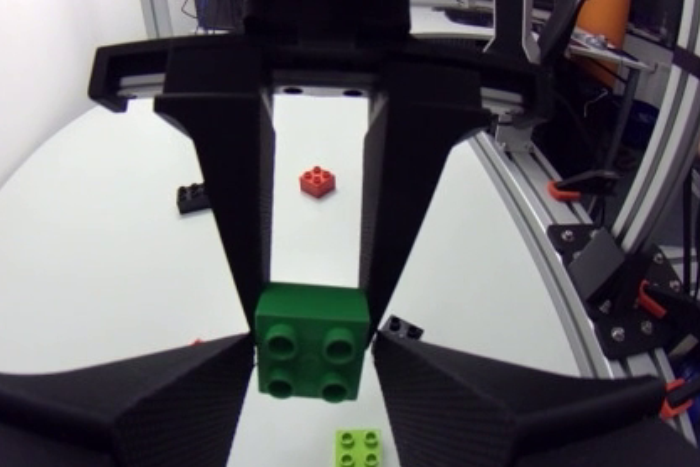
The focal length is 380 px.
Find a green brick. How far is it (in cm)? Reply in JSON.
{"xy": [311, 340], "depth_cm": 10.4}
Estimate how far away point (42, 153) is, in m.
0.66
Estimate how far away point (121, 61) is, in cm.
11.1
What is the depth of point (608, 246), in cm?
24.7
